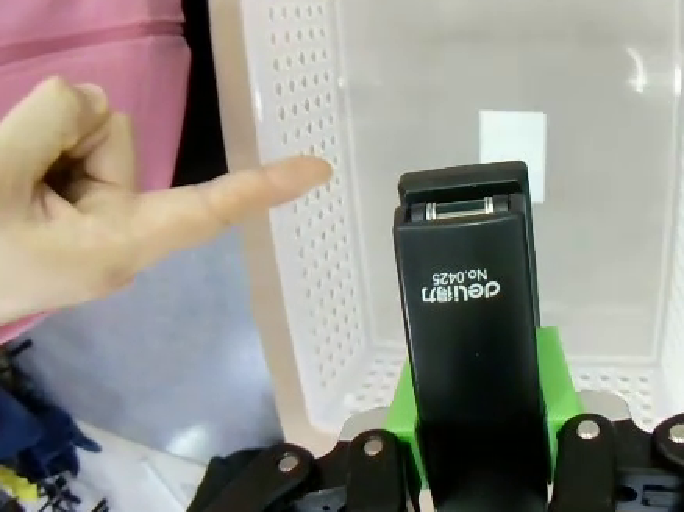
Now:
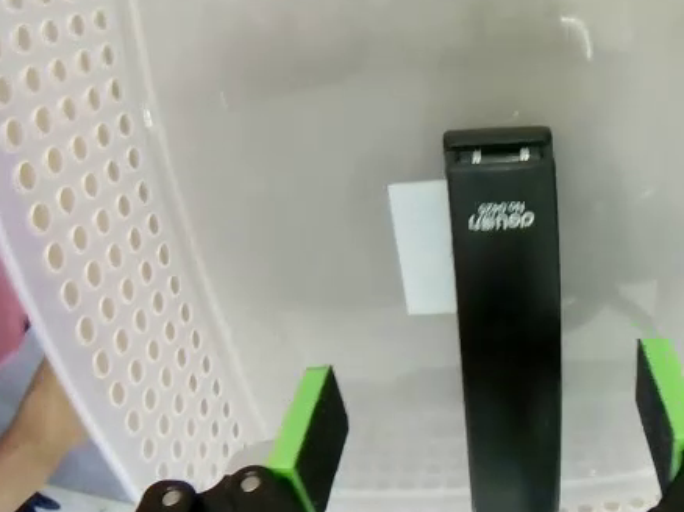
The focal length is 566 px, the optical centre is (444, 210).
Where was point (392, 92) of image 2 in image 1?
[489, 54]
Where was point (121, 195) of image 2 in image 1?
[317, 92]
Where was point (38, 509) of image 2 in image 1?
[78, 450]
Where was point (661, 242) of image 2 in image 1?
[646, 168]
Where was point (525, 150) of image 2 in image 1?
moved
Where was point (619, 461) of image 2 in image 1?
[613, 341]
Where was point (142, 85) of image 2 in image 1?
[336, 32]
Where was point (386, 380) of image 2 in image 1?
hidden
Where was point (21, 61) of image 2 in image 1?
[279, 0]
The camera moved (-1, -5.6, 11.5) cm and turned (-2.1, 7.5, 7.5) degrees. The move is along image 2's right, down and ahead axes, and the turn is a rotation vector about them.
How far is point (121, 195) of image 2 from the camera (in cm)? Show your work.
Match in image 1: (317, 92)
Lens distortion: too large to triangulate
Estimated depth ≈ 15.8 cm
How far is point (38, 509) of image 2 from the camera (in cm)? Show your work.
Match in image 1: (78, 450)
Lens distortion: too large to triangulate
Estimated depth ≈ 188.3 cm
